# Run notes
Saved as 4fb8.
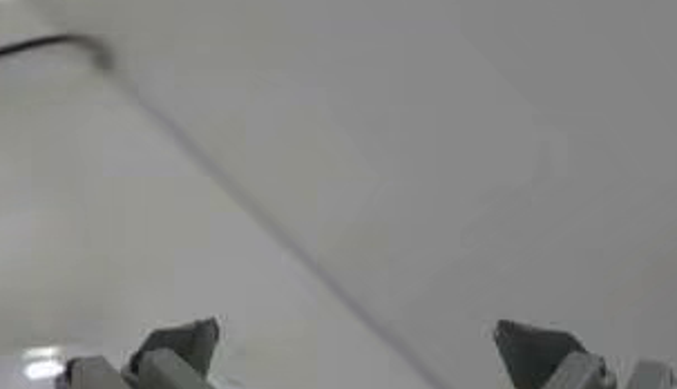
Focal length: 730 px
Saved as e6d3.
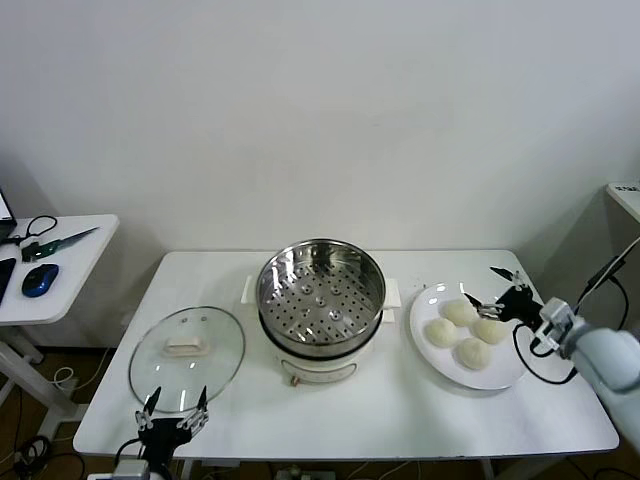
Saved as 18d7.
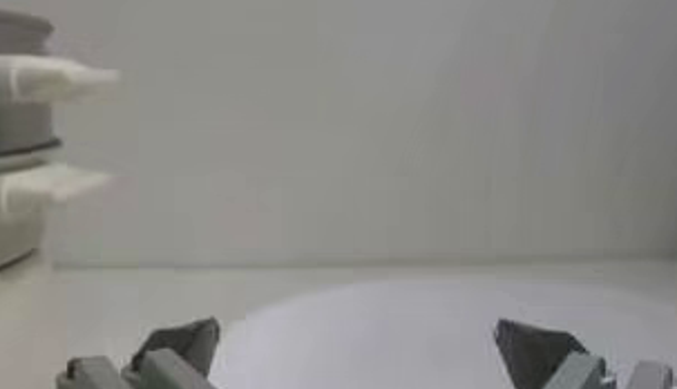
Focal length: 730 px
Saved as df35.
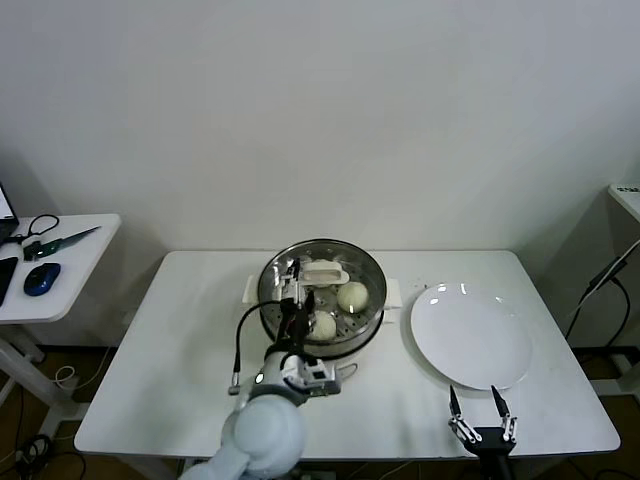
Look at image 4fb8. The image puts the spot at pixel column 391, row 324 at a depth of 21.2 inches.
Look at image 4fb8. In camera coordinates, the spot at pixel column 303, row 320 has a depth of 19.3 inches.
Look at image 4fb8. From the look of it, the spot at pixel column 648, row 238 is 17.8 inches from the camera.
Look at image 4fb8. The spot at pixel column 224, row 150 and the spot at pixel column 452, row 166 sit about 6.9 inches from each other.
